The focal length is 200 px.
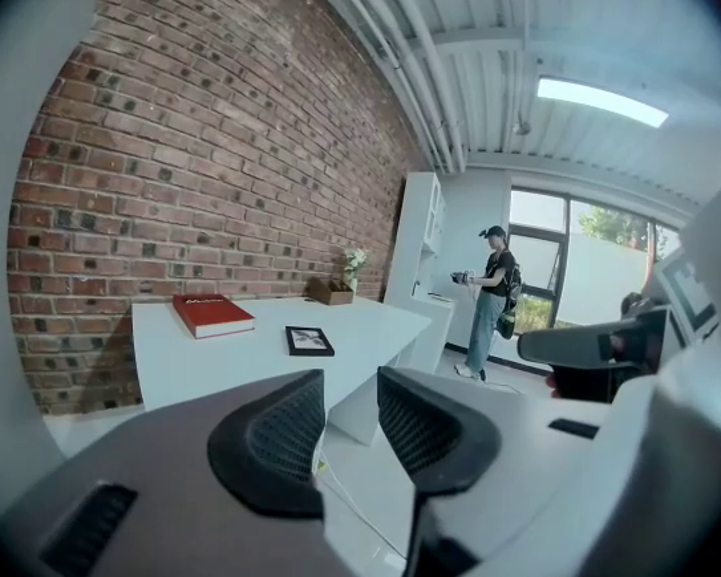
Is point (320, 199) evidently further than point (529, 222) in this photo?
No

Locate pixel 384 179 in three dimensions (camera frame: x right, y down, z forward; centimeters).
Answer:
(19.7, -87.1, 146.8)

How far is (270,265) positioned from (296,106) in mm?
735

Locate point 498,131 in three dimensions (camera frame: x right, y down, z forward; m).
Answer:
(1.754, -1.926, 1.805)

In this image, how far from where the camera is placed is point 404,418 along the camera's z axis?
0.081 m

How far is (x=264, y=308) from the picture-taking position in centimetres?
71.7

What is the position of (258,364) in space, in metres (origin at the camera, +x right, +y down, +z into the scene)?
(-0.209, 0.159, 0.375)

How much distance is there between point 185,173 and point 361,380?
30.60 inches

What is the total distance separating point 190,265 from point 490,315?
94.17 inches

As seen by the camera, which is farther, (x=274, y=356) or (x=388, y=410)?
(x=274, y=356)

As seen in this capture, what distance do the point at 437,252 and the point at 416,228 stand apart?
0.870 metres

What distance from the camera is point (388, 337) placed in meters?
0.706

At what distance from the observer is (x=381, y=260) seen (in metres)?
1.762

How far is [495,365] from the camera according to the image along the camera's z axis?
2406 mm

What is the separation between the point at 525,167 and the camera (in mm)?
2036

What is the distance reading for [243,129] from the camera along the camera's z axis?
53.3cm

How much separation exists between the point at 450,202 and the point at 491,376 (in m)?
2.376

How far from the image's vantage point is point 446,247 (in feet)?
8.749

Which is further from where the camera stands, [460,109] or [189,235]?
[460,109]

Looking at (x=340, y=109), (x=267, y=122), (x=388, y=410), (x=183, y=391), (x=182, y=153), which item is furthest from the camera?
(x=340, y=109)

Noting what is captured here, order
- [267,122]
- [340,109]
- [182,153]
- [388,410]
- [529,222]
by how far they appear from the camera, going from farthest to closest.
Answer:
[529,222]
[340,109]
[267,122]
[182,153]
[388,410]

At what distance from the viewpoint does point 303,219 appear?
0.907 meters

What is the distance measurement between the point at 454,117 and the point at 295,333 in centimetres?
222.1
